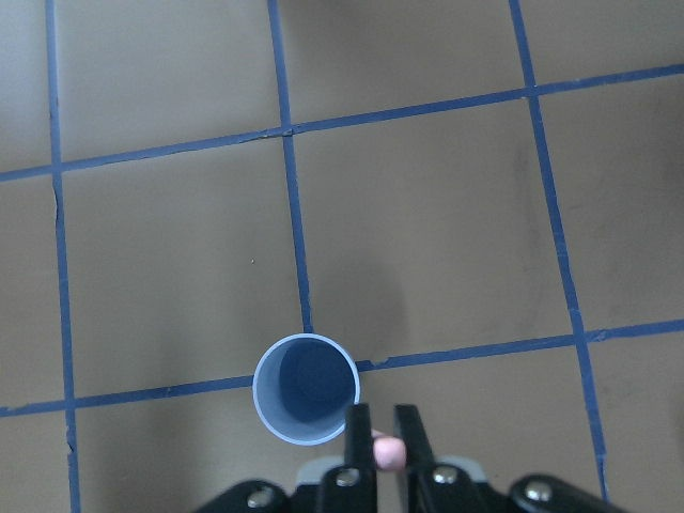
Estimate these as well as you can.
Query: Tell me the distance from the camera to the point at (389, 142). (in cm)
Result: 48.2 cm
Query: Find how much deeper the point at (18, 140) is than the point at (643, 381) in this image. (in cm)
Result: 7.3 cm
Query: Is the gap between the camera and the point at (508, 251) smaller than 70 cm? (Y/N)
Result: Y
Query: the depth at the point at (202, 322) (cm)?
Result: 47.7 cm
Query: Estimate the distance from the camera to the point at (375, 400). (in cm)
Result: 45.6 cm
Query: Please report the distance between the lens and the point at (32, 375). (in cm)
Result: 48.5 cm
